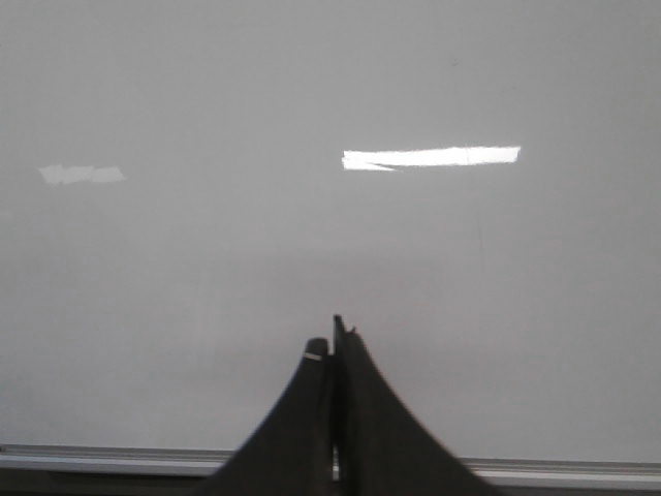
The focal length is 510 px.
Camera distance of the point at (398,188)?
Maybe 34.5 cm.
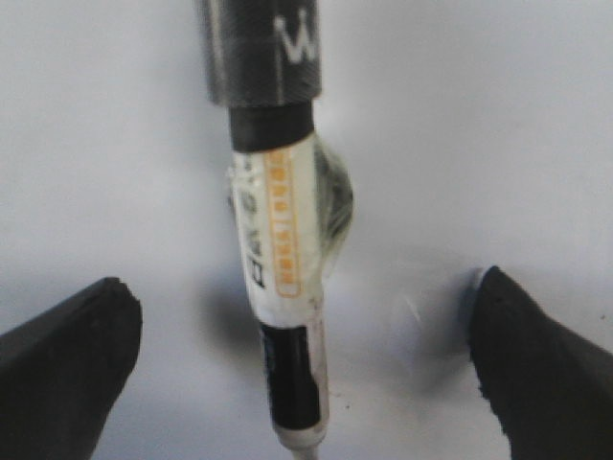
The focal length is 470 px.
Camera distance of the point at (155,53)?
Maybe 10.8 cm.
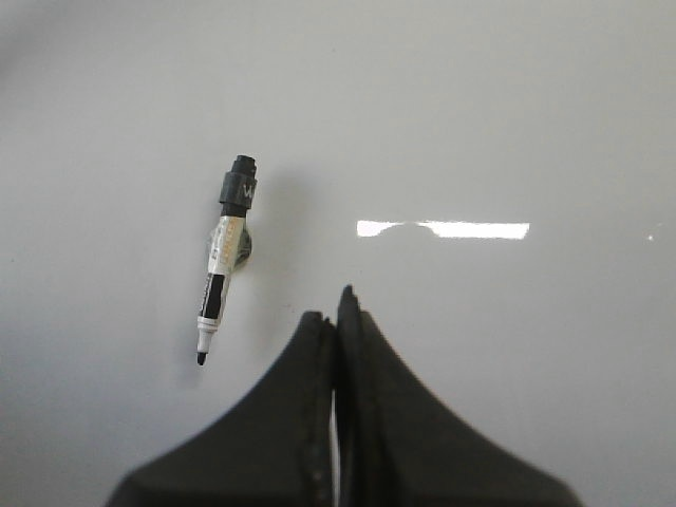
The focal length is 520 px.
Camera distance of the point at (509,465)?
Maybe 6.4 cm.
